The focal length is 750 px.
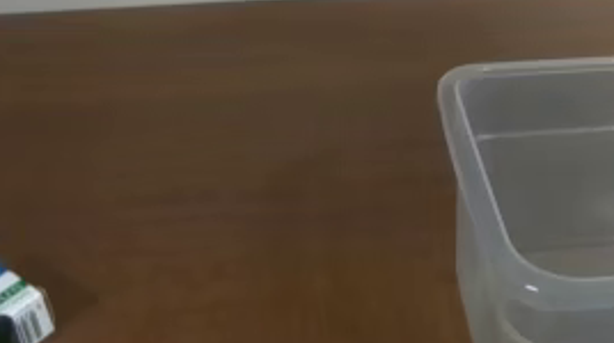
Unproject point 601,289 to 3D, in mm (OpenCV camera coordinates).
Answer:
(82, 33, 202)

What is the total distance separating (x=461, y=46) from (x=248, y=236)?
239 mm

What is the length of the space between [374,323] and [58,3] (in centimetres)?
41.6

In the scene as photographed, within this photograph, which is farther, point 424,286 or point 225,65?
point 225,65

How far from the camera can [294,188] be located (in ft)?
1.339

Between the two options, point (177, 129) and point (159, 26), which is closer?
point (177, 129)

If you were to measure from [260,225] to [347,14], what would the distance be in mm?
254

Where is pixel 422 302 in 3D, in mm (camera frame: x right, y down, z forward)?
(52, 58, 335)

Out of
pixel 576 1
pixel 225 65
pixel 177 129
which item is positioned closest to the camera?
pixel 177 129

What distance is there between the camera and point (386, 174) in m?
0.412

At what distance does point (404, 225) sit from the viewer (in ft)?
1.238

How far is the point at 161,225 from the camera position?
391 mm

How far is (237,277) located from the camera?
35.7cm

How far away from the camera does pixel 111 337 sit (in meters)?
0.334

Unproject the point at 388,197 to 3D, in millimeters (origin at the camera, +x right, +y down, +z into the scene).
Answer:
(44, 13, 395)

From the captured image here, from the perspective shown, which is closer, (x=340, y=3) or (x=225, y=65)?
(x=225, y=65)

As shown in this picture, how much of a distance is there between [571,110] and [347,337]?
135 mm

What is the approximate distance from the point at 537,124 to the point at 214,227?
6.69 inches

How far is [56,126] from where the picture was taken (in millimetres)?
473

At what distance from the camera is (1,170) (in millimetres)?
439

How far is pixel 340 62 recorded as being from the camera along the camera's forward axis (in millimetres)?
519

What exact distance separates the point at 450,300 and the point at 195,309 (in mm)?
112

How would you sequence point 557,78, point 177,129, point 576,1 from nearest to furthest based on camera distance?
point 557,78 < point 177,129 < point 576,1
